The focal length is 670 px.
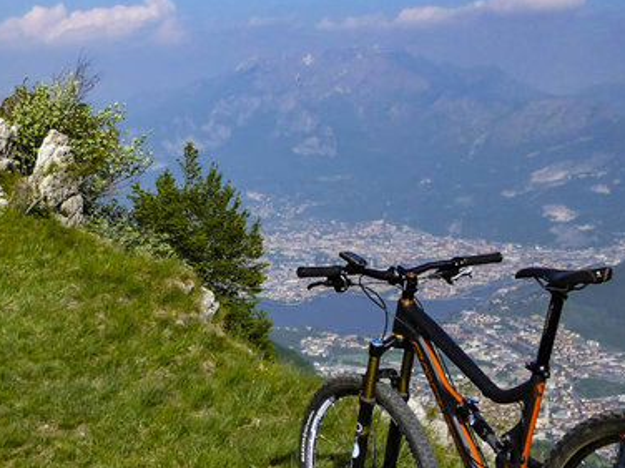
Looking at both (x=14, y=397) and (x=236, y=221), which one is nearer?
(x=14, y=397)

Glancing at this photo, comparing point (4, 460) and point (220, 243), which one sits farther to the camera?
point (220, 243)

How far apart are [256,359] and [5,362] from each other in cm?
489

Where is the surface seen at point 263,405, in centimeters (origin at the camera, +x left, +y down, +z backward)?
(81, 274, -1047)

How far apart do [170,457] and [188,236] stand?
41.9 meters

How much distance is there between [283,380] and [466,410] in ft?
21.0

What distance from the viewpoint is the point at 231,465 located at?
8.44 metres

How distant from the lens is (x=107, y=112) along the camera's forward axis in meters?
25.8

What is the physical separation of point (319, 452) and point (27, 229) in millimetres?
13690

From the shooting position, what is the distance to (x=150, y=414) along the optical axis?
10186 millimetres

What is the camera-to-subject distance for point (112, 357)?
1224 centimetres

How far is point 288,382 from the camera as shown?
447 inches

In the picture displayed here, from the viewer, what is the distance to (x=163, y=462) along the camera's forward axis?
28.7ft

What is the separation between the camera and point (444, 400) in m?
5.50

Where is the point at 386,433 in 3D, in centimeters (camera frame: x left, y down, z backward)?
(-66, 189, -638)

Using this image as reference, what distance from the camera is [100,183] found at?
23502mm

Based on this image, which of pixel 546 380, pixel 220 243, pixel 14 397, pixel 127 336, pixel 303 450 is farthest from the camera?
pixel 220 243

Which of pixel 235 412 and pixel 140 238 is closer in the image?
pixel 235 412

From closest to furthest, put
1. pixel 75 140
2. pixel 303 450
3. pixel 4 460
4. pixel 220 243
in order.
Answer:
pixel 303 450 → pixel 4 460 → pixel 75 140 → pixel 220 243

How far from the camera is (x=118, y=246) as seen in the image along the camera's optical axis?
60.0 feet

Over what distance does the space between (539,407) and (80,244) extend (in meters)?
14.6

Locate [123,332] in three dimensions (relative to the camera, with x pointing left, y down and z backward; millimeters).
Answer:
(3874, 2029, -13114)

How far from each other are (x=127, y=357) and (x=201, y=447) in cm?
390
